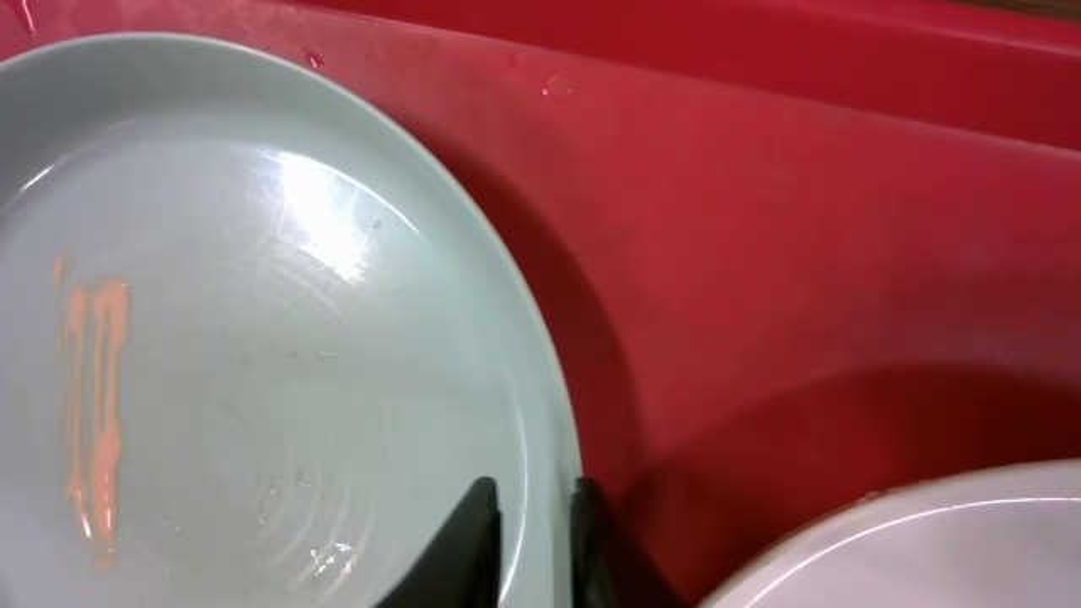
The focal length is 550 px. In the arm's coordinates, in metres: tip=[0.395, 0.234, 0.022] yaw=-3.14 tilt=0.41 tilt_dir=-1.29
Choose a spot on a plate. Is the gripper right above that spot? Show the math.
Plate: pixel (279, 365)
Going straight down, the gripper lands at: (548, 457)
Error right in the image ≈ -0.065 m
Error up in the image ≈ 0.018 m
Image right, in the arm's axes = (cos(yaw), sin(yaw)) = (cos(-3.14), sin(-3.14)) = (-1.000, -0.002)
Image up, in the arm's axes = (-sin(yaw), cos(yaw)) = (0.002, -1.000)
Move = error right * image right + error up * image up = -0.065 * (-1.000, -0.002) + 0.018 * (0.002, -1.000) = (0.065, -0.018) m
Goal = tip + move = (0.395, 0.234) + (0.065, -0.018) = (0.460, 0.216) m
Distance to move = sqrt(0.065^2 + (-0.018)^2) = 0.067 m
Lined up (within 0.02 m)? 0.067 >= 0.02, so no
